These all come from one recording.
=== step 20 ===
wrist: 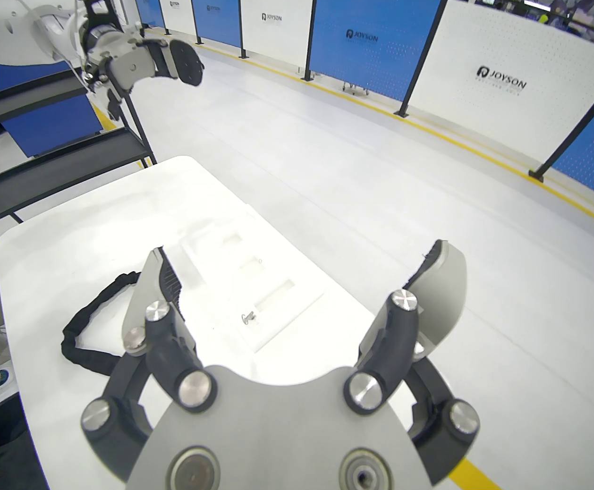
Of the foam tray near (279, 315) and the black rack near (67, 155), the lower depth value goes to the foam tray.
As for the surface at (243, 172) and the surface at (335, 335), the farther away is the surface at (243, 172).
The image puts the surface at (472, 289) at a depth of 1.222 metres.
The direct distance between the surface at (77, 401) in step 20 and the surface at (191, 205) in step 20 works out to 0.478 metres.
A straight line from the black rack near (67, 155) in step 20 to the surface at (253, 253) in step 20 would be 1.294 metres long.
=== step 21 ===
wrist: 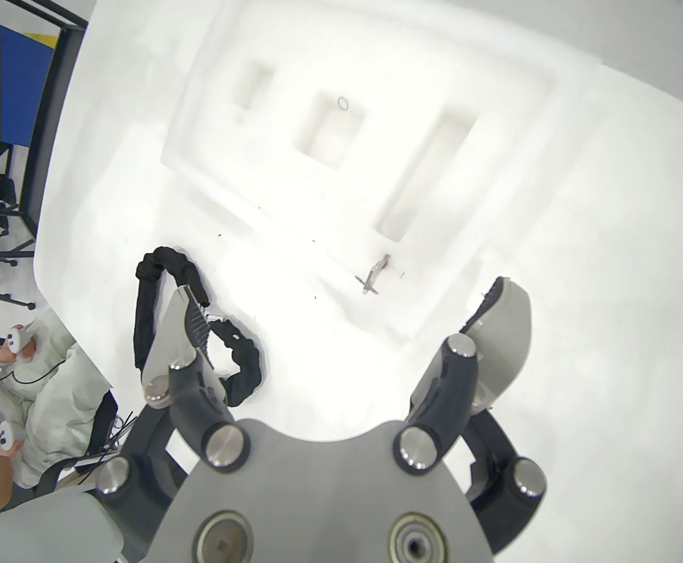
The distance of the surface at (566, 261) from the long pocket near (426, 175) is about 0.119 metres.
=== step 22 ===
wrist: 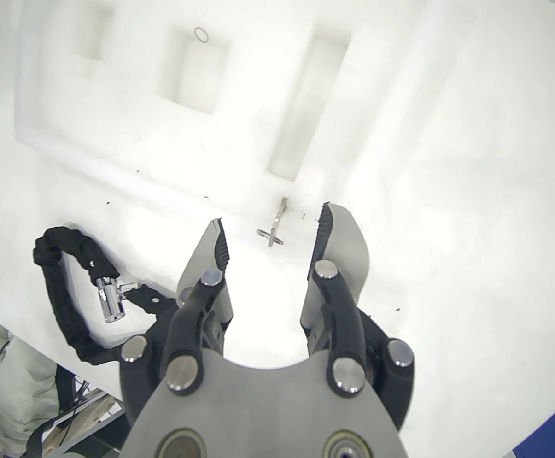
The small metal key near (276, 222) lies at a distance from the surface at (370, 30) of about 0.135 metres.
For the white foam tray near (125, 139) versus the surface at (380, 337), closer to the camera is the surface at (380, 337).
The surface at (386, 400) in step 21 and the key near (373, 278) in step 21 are 0.120 metres apart.
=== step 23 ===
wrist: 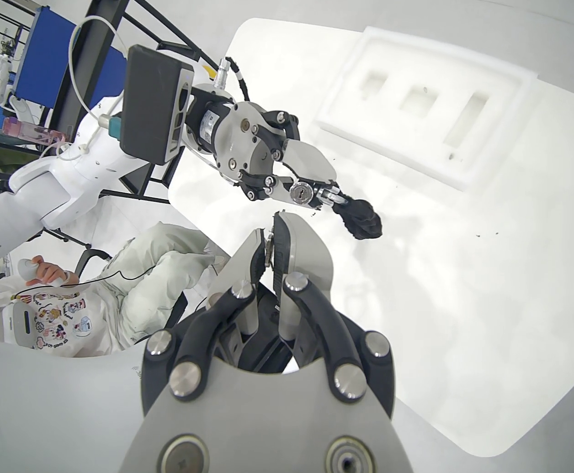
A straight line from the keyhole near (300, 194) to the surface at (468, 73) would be 0.407 metres long.
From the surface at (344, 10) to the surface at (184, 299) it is 1.606 metres.
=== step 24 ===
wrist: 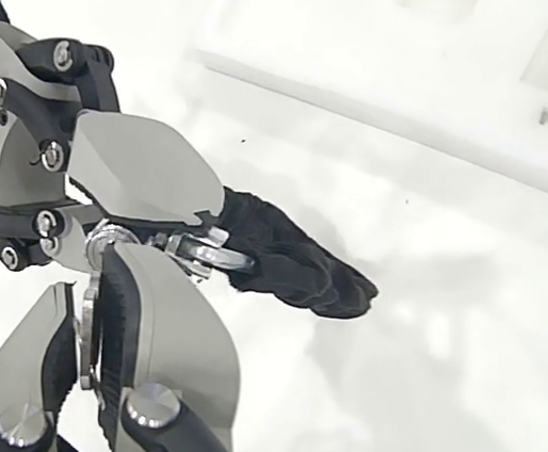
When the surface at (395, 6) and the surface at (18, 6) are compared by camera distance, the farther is the surface at (18, 6).
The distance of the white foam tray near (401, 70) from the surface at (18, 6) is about 0.421 metres.
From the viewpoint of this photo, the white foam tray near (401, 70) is 0.408 metres away.
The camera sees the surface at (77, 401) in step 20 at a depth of 0.347 metres.
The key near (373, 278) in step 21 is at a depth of 0.194 metres.
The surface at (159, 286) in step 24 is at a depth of 0.105 metres.
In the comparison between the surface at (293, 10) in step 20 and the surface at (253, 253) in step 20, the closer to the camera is the surface at (253, 253) in step 20.
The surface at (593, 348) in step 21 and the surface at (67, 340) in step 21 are 1.095 metres apart.
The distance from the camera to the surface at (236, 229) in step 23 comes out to 0.572 metres.
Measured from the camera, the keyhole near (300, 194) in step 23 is 0.179 metres away.
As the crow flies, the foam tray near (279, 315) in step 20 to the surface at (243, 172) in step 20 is 1.421 metres.
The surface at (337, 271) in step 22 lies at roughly 0.086 metres from the camera.
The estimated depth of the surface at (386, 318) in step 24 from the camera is 0.415 metres.
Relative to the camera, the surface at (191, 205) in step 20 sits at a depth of 0.626 metres.
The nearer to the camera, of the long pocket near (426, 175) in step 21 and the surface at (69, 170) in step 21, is the long pocket near (426, 175) in step 21.
